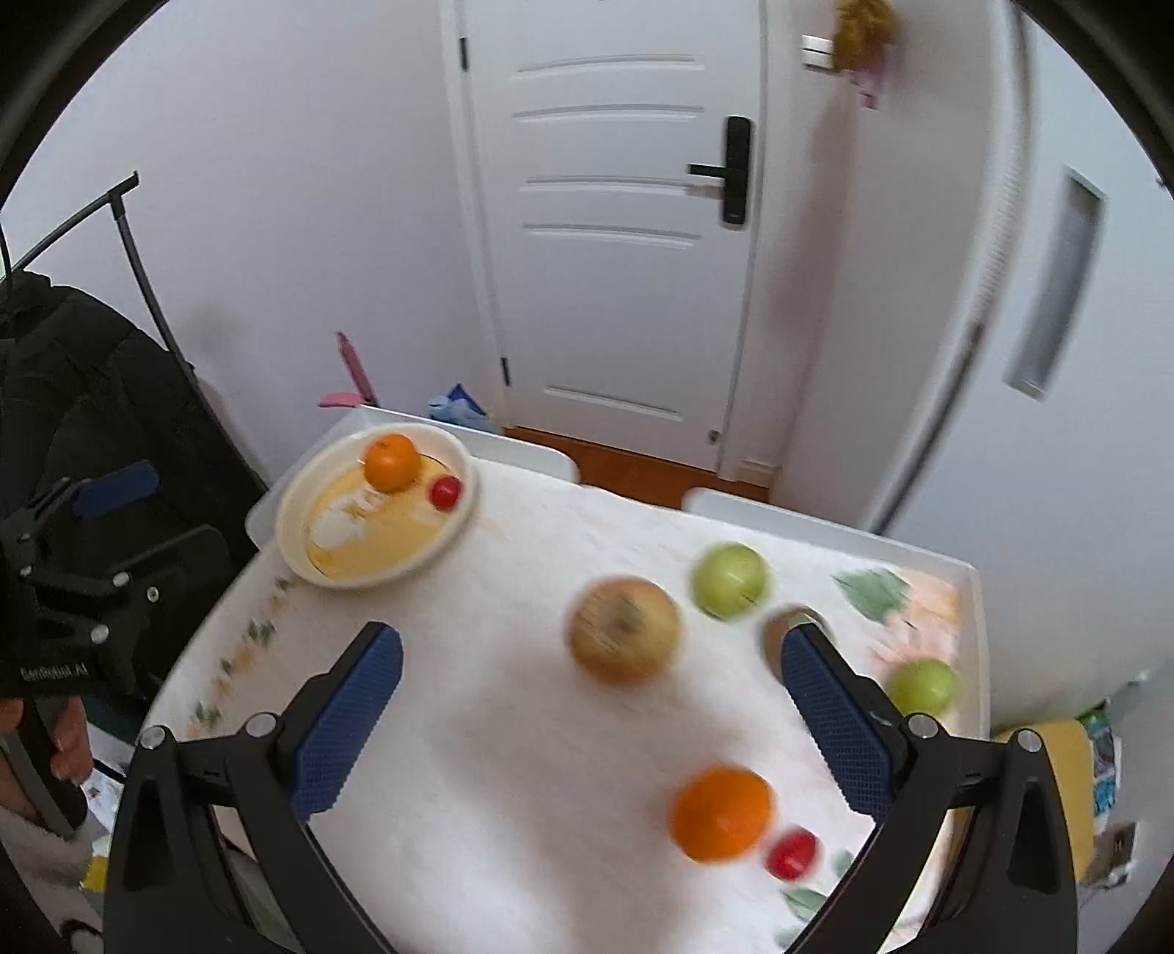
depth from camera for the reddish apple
24.7 cm
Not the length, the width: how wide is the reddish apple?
6.5 cm
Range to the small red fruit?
17.6 cm
